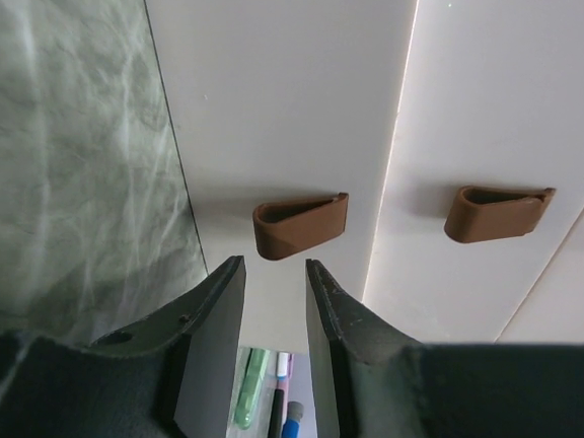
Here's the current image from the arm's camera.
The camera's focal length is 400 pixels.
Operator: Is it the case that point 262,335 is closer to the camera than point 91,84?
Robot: No
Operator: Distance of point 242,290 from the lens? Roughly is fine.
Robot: Around 142 mm
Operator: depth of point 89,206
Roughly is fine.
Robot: Around 97 mm
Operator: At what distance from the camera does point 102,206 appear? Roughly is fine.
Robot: Around 102 mm
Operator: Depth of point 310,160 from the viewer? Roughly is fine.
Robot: Around 139 mm
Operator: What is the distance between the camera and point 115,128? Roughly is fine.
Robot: Around 104 mm
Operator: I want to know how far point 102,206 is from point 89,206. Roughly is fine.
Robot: Around 5 mm
